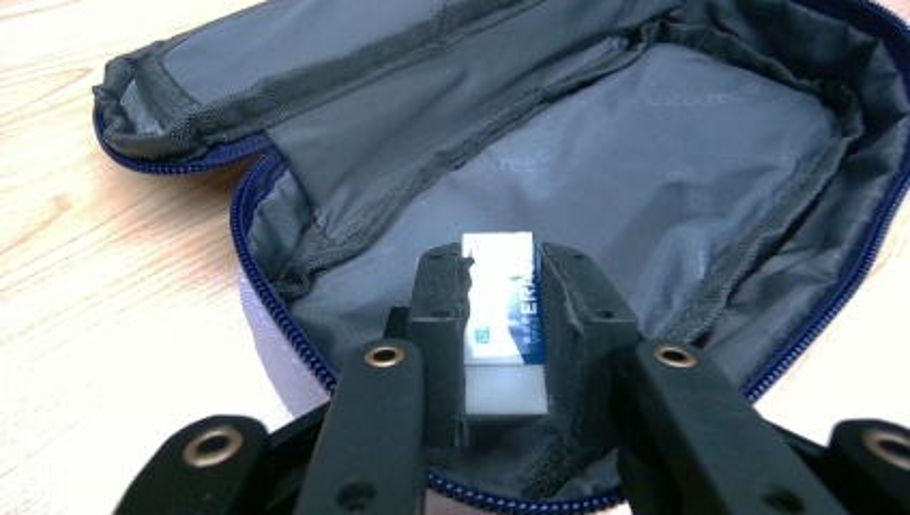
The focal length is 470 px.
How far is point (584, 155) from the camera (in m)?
0.167
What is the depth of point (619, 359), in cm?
7.6
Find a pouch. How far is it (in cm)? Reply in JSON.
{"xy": [670, 134], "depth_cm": 17.5}
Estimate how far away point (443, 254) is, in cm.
10.7
